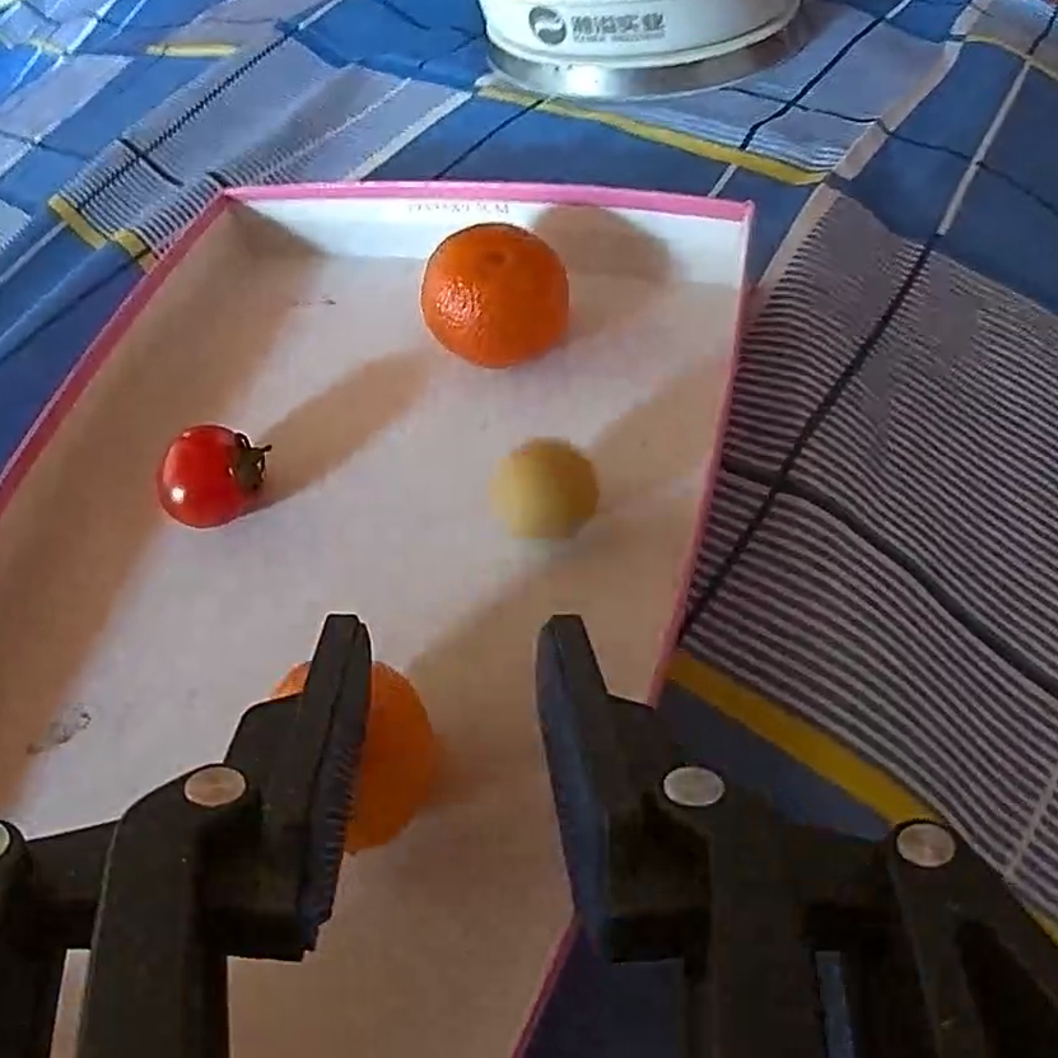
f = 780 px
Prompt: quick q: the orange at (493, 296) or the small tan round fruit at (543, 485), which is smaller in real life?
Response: the small tan round fruit

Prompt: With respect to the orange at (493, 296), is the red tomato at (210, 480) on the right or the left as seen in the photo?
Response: left

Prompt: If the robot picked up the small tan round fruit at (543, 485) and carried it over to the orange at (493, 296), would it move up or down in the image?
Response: up

